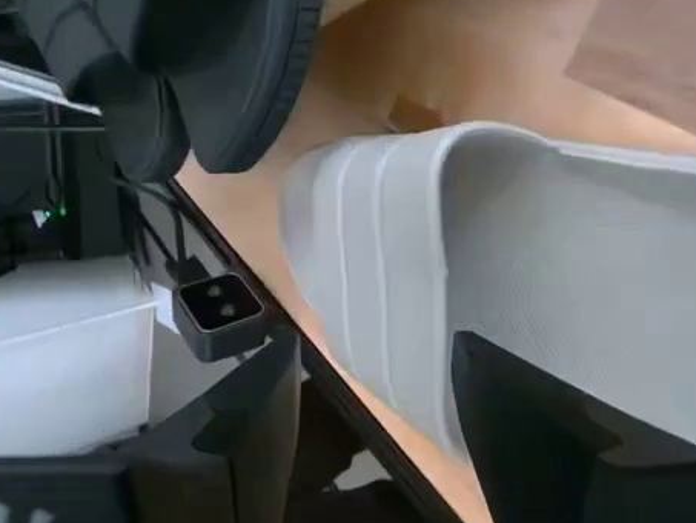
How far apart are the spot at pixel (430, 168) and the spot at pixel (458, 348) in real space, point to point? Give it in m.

Approximately 0.053 m.

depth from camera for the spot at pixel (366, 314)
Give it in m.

0.170 m.

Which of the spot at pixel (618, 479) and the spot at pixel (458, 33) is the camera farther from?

The spot at pixel (458, 33) is the farther one.

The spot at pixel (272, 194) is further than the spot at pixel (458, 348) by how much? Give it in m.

The spot at pixel (272, 194) is farther by 0.194 m.

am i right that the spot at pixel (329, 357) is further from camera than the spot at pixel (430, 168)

yes

